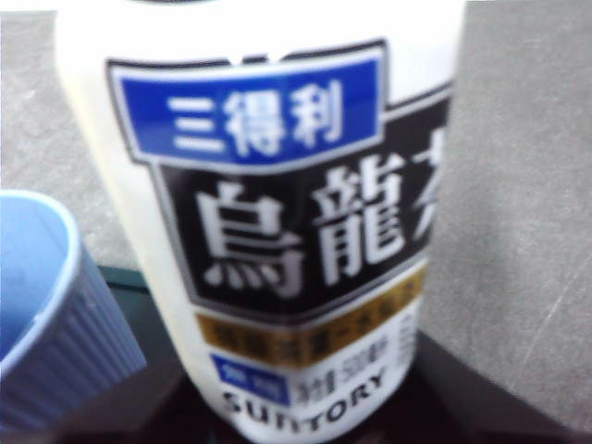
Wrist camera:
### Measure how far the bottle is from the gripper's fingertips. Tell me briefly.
The gap is 81 millimetres.

